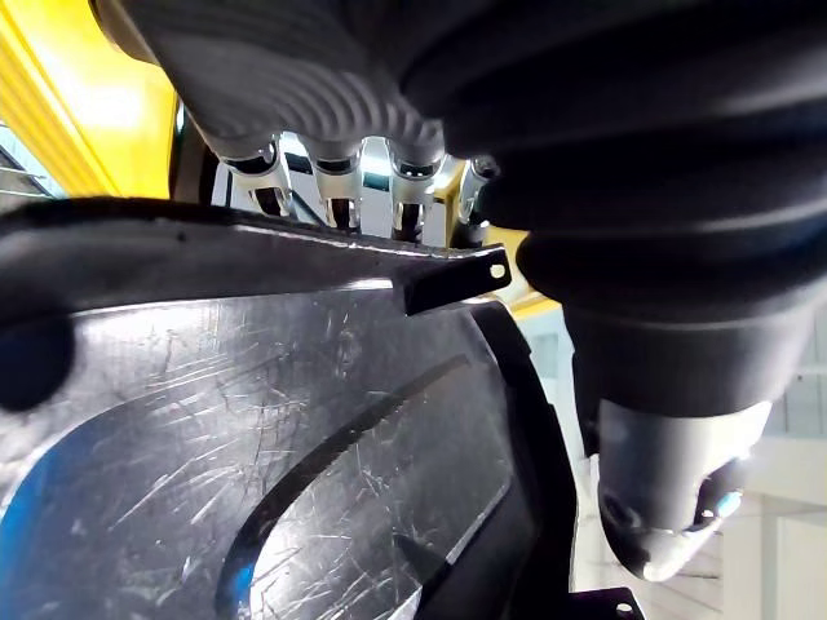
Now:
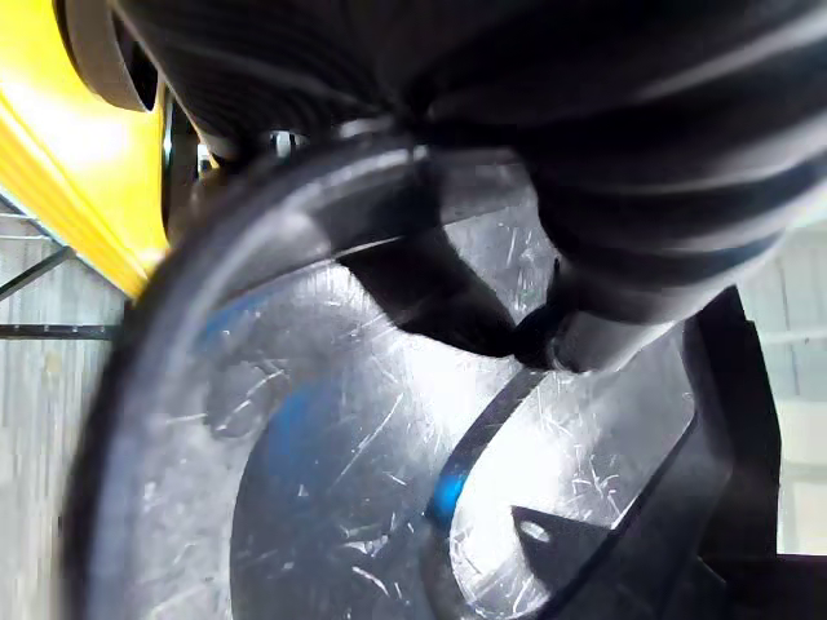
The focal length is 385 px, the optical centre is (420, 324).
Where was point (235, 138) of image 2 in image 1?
on the gripper
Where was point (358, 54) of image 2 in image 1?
on the gripper
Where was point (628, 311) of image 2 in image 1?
on the gripper
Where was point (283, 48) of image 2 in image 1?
on the gripper
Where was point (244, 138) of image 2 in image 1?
on the gripper
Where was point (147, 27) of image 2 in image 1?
on the gripper
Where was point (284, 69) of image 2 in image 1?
on the gripper
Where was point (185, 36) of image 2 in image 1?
on the gripper
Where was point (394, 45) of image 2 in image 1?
on the gripper
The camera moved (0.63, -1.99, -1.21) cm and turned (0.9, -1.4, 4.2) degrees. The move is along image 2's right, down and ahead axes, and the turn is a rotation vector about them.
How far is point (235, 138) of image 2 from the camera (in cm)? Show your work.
Match in image 1: it moves with the camera, so can't triangulate
Depth by eye ~ 8.4 cm
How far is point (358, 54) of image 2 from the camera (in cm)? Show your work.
Match in image 1: it moves with the camera, so can't triangulate
Depth by eye ~ 6.3 cm
